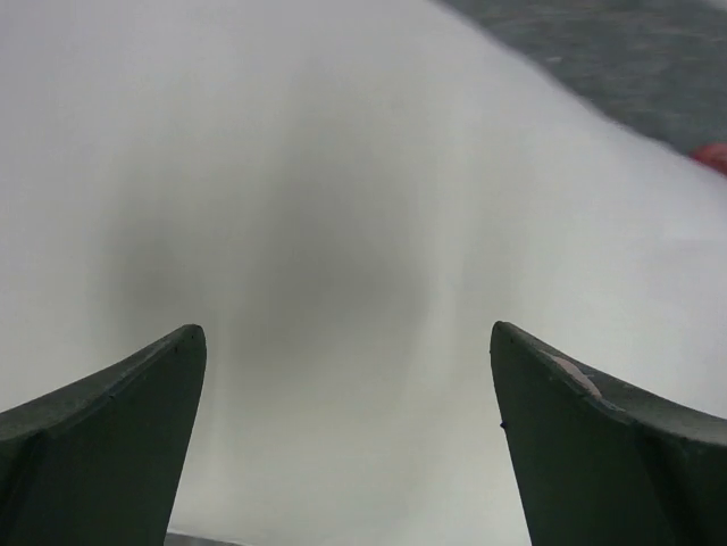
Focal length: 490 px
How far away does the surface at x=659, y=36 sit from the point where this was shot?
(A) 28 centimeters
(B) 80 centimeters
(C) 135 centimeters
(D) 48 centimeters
(D) 48 centimeters
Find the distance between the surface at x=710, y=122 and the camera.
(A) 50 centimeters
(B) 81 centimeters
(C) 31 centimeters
(A) 50 centimeters
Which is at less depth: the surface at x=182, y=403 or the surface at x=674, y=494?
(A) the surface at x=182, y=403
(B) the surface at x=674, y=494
(B) the surface at x=674, y=494
